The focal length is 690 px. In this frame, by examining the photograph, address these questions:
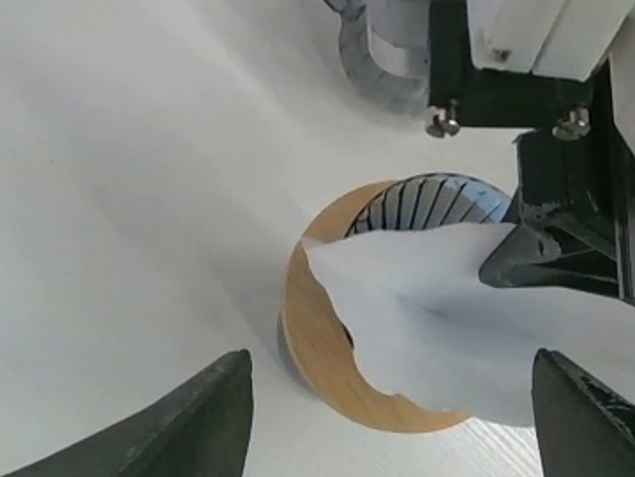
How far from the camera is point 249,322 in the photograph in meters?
0.444

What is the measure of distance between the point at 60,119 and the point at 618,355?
0.362 metres

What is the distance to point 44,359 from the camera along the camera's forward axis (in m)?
0.419

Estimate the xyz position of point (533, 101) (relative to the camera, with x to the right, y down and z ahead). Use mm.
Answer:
(35, -22, 109)

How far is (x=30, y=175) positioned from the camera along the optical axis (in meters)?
0.442

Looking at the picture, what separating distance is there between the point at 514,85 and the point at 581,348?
0.168 meters

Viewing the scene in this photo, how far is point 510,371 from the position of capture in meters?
0.245

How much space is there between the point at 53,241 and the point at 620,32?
1.279 ft

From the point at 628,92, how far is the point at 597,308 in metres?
0.145

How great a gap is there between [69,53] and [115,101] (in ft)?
0.135

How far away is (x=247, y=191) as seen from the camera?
18.27 inches

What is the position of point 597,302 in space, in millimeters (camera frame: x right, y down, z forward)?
(103, 23, 242)

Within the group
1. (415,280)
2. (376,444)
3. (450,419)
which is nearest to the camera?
(415,280)

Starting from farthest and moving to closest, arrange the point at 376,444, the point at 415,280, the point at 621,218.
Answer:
the point at 376,444, the point at 415,280, the point at 621,218

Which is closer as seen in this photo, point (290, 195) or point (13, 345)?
point (13, 345)

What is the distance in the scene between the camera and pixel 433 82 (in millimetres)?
105

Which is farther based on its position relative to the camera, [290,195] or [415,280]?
[290,195]

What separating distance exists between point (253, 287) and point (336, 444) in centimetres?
11.4

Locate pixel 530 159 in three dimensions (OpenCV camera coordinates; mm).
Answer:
(46, -17, 145)

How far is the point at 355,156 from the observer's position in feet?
1.585

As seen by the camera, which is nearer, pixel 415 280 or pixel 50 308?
pixel 415 280

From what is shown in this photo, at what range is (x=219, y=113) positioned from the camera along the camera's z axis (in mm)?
473

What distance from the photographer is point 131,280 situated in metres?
0.438
